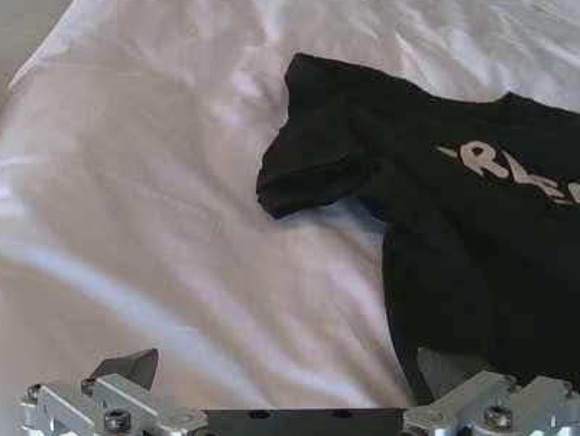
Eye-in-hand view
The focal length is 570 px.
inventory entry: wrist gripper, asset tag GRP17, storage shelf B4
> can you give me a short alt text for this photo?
a robot gripper hovers over a black t-shirt with light lettering lying on a white sheet.
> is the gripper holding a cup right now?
no, it isn't.
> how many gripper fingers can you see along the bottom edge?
there are two gripper fingers in view.
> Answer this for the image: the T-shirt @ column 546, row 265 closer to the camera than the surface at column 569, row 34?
yes
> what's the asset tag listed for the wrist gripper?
the asset tag is GRP17.
